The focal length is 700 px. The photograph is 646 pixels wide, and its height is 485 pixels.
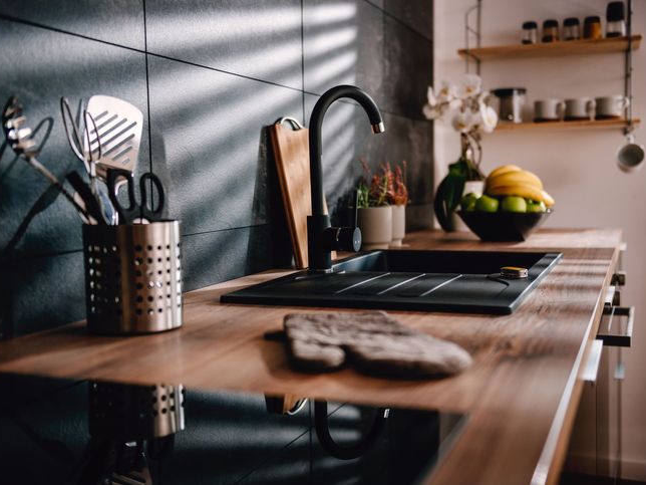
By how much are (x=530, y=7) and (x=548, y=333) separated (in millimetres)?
2401

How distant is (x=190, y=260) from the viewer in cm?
127

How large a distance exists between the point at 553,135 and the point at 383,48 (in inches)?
38.5

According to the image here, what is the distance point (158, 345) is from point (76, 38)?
461 mm

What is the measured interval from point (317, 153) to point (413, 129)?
1331 millimetres

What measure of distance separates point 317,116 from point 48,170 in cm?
60

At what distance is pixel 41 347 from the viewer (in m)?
0.85

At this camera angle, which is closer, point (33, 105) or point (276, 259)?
point (33, 105)

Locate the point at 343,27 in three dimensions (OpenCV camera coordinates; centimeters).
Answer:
(6, -61, 200)

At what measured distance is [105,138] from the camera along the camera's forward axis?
102 cm

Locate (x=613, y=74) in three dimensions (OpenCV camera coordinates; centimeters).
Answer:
(117, -67, 284)

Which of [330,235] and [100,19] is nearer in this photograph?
[100,19]

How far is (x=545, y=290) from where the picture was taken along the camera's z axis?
3.91ft

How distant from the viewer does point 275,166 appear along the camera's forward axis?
1578 mm

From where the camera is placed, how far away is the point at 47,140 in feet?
3.09

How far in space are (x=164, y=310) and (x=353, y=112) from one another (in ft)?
4.29

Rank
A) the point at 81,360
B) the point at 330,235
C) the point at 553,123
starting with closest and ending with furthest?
the point at 81,360 < the point at 330,235 < the point at 553,123

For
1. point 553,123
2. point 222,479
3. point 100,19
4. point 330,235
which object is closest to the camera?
point 222,479

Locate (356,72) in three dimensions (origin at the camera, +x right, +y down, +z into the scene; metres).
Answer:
(0.10, -0.51, 2.12)

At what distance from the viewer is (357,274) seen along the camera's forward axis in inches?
54.5

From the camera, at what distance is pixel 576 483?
2.75 feet

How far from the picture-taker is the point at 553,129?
2.93m

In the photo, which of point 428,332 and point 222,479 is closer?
point 222,479
